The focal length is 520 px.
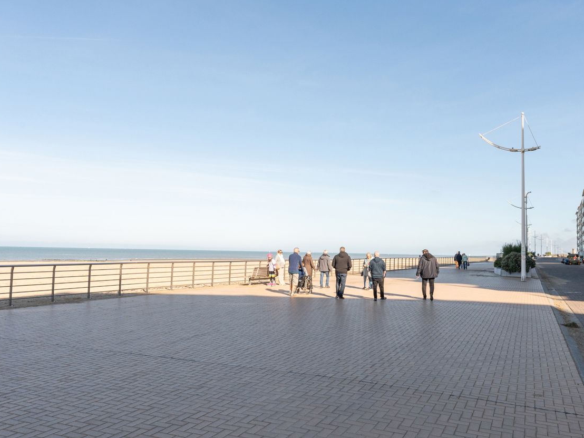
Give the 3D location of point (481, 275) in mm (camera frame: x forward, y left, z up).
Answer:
(34117, -12802, -3804)

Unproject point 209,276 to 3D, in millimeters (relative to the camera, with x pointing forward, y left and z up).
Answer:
(34219, 5249, -3760)

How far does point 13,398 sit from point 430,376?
4847mm

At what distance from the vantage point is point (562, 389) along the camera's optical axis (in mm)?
6066

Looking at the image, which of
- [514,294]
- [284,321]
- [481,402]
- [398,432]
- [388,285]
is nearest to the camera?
[398,432]

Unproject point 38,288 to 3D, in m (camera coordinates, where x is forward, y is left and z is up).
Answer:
(27.65, 12.84, -3.53)

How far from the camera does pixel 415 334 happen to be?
32.8 feet

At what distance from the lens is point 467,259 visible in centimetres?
5500

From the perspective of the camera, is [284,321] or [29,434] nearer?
[29,434]

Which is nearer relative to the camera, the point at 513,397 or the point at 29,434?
the point at 29,434

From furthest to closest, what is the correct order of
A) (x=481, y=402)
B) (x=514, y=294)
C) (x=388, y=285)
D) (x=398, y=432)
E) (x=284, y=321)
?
(x=388, y=285) > (x=514, y=294) > (x=284, y=321) > (x=481, y=402) > (x=398, y=432)

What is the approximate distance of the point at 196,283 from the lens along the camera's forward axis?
23.3 metres

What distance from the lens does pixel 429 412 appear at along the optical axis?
5197 mm

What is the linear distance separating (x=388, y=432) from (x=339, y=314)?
8.63 metres

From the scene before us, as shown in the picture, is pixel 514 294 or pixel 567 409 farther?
pixel 514 294

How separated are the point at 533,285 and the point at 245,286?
1373 cm

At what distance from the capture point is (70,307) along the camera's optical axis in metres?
14.0

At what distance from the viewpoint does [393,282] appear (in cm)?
2572

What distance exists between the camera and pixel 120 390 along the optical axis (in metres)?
6.10

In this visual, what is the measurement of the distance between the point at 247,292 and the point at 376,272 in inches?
211

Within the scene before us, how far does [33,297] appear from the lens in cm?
1607

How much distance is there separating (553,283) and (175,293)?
786 inches

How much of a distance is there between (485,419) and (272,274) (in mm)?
17846
